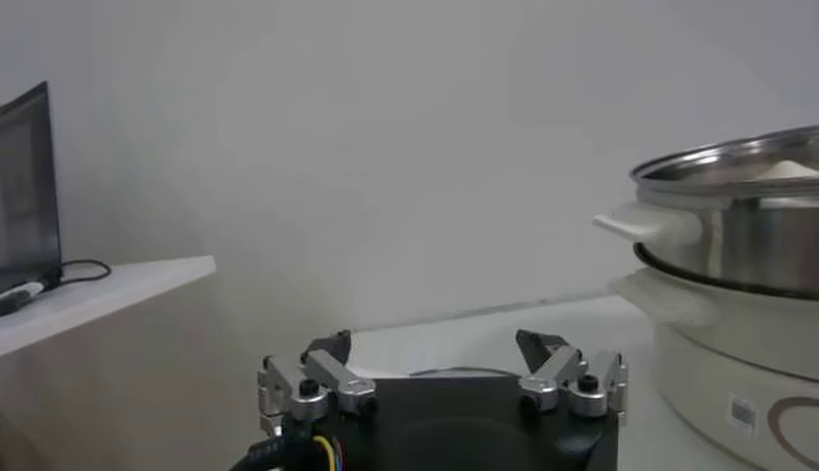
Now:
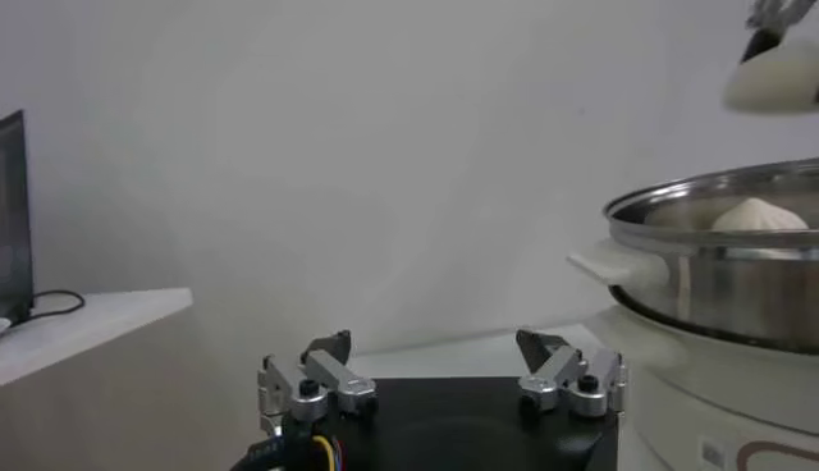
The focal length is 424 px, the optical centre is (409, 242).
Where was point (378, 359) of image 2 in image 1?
[390, 335]
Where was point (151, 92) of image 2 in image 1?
[169, 66]
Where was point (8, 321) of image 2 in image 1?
[40, 285]
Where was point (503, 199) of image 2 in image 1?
[522, 171]
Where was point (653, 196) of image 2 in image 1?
[681, 162]
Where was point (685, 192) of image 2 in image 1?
[714, 158]
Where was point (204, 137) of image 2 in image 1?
[221, 111]
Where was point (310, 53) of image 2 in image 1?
[327, 23]
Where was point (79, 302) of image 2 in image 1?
[106, 271]
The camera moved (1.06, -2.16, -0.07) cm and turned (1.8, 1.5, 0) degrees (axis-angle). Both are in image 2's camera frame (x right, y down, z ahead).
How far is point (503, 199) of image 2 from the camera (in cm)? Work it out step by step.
Same point in image 1: (522, 171)
Lens distortion: small
With the camera's turn undone = (522, 171) rotated by (-1.8, -1.5, 0) degrees = (510, 185)
Disparity in y = 185 - 199 = -14 px
Pixels from centre = 185 - 242 = -57 px
Depth = (focal length · move down - pixels from centre · move ahead) / disparity = (424 · (-2.16) - (-57) · (-0.07)) / (-14) = (-915.84 - 3.99) / (-14) = -919.83 / (-14) = 65.7 cm
